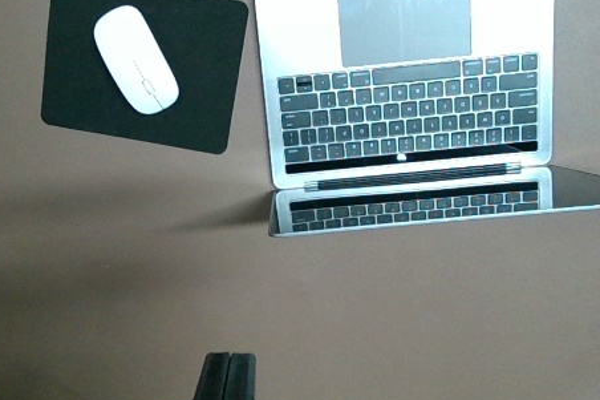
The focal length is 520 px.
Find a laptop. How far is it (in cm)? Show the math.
Location: (409, 80)
Edge pixels: (266, 110), (551, 83)
Apparent size = sqrt((551 - 266)^2 + (110 - 83)^2) = 286 px
Real size ≈ 30.2 cm
Distance from the camera = focal length * real size / apparent size = 520 * 30.2 / 286 = 54.9 cm
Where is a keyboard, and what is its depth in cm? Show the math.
Location: (409, 109)
Edge pixels: (282, 125), (538, 99)
Apparent size = sqrt((538 - 282)^2 + (125 - 99)^2) = 257 px
Real size ≈ 27.2 cm
Distance from the camera = focal length * real size / apparent size = 520 * 27.2 / 257 = 55.0 cm
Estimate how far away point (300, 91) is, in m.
0.543
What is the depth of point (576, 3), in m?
0.523
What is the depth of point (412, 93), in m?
0.541
